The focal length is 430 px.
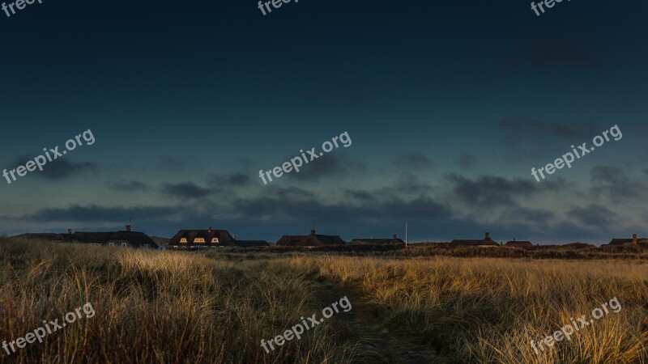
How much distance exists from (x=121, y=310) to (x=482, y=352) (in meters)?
4.56

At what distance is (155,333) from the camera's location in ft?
14.6

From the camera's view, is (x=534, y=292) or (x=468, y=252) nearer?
(x=534, y=292)

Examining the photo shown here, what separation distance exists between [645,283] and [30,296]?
46.0ft

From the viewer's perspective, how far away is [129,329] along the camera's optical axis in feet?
14.6

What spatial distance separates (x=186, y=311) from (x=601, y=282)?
1149 centimetres

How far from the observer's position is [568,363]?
5.12m

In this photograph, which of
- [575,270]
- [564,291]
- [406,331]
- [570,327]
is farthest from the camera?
[575,270]

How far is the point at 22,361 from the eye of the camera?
3.63m

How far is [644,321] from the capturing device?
274 inches

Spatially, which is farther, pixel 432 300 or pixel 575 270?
pixel 575 270

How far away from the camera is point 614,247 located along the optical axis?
43.1 meters

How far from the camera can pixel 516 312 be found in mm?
7859

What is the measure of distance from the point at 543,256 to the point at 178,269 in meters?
34.6

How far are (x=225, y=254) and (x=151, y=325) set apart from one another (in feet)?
115

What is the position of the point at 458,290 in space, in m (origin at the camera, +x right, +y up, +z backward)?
(3.32, -2.68, -10.47)

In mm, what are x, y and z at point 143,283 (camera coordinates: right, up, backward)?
(-4045, -2282, -9539)

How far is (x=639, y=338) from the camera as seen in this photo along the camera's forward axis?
19.4ft

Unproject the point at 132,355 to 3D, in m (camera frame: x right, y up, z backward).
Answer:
(-1.83, -1.66, -4.05)

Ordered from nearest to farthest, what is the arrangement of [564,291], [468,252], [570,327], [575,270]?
1. [570,327]
2. [564,291]
3. [575,270]
4. [468,252]

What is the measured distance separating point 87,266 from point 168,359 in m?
7.00

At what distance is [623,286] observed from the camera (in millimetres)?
10961
